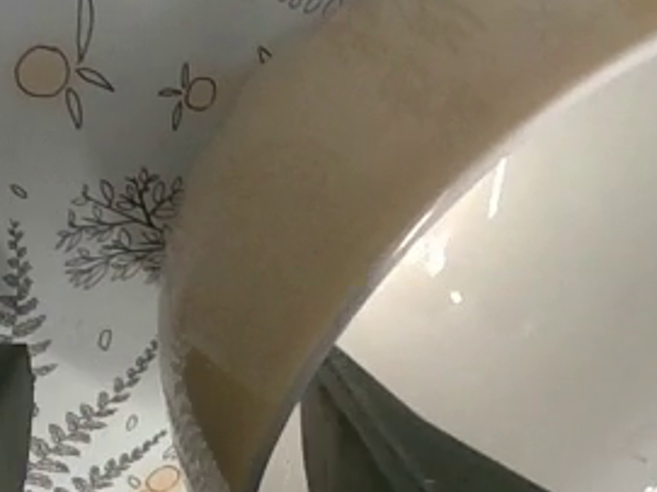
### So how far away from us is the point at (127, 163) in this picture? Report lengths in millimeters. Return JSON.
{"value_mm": 149}

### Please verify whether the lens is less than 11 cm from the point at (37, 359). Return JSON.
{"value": false}

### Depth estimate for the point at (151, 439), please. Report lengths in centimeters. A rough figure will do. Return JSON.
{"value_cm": 19}

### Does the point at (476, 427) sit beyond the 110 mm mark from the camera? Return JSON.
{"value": true}

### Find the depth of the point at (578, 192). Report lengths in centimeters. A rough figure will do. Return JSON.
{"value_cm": 18}

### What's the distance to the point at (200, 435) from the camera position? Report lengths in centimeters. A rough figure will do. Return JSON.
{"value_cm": 12}

